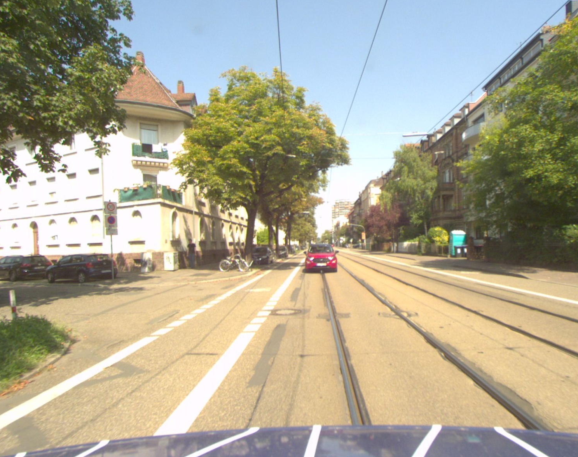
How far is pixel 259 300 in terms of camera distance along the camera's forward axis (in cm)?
1095

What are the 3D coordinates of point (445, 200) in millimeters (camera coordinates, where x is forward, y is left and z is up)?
(45886, -21056, 3730)

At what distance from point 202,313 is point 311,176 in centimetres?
1592

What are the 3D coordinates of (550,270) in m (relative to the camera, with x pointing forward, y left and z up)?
(16.26, -12.88, -2.07)

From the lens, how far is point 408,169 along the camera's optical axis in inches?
1663

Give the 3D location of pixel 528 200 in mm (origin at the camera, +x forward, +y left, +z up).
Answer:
(16683, -11891, 1398)

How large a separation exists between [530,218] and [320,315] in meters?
14.6

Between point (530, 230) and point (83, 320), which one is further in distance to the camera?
point (530, 230)

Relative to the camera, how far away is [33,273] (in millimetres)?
20796

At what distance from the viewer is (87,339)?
7.38 meters

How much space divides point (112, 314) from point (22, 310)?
11.2 ft

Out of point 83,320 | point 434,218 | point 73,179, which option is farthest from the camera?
point 434,218

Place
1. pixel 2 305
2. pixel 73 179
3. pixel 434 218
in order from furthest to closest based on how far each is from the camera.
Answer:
pixel 434 218, pixel 73 179, pixel 2 305

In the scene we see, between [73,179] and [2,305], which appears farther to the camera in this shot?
[73,179]

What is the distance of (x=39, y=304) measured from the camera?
12129 millimetres

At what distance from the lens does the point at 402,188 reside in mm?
41279

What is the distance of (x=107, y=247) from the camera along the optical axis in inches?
965

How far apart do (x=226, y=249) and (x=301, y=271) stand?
14.4m

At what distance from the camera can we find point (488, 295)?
35.6 ft

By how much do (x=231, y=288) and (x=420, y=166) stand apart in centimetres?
3465

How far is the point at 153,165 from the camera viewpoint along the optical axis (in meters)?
24.0

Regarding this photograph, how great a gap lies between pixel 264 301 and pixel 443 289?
6.49 meters

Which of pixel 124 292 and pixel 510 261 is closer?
pixel 124 292
